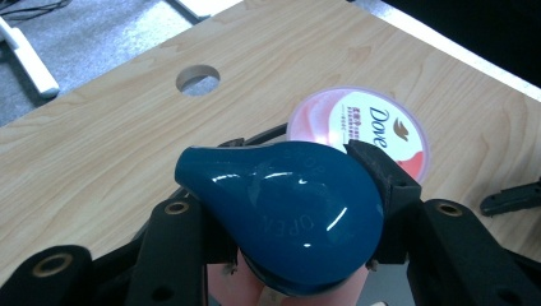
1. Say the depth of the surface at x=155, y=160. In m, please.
0.261 meters
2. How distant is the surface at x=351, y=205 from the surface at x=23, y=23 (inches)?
74.8 inches
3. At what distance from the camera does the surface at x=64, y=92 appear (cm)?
112.5 centimeters
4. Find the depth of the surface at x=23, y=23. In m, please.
1.357 meters
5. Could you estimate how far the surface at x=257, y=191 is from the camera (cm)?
7.2 centimeters
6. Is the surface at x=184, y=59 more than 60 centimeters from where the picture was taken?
No
